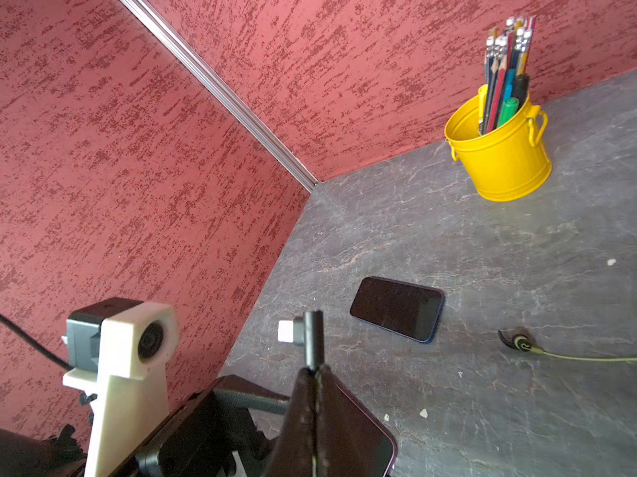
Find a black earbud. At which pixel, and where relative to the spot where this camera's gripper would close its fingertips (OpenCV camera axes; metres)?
(516, 340), offset (0.205, 0.049, 0.189)

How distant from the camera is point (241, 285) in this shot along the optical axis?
0.76 meters

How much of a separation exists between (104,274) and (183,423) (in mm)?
554

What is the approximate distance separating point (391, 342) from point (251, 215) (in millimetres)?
545

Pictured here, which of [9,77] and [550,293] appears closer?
[550,293]

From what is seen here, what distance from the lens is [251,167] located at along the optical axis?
803mm

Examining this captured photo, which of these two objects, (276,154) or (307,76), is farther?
(276,154)

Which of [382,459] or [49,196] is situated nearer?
[382,459]

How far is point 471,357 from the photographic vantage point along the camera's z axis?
12.44 inches

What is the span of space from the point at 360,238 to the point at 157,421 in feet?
1.51

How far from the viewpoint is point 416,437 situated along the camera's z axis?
30.9 cm

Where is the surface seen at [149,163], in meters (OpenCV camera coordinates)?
(-0.408, -0.169, 0.629)

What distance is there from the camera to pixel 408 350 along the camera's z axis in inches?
14.55

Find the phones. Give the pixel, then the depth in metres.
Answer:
(396, 307), 0.409 metres

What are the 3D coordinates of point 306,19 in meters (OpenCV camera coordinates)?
(-0.024, -0.390, 0.504)

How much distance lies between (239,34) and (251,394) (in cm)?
68.1

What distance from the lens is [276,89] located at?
67.6cm

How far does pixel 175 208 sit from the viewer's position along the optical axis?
0.66 m

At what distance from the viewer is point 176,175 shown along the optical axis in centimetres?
66.5
